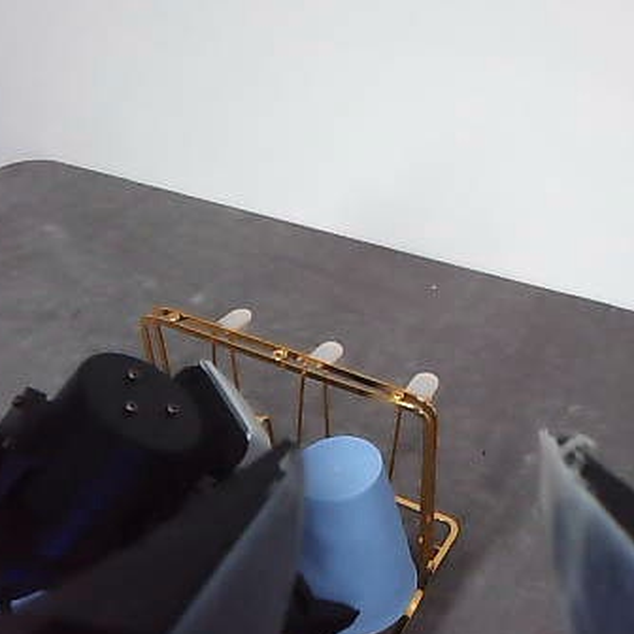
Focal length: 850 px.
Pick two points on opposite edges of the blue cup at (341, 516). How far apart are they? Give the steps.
True size ≈ 13.3 cm
Edge pixels: (318, 442), (379, 633)
Apparent size = √((379 − 318)² + (633 − 442)²) = 201 px
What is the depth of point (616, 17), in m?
0.79
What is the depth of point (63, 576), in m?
0.35
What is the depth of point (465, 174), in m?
0.93
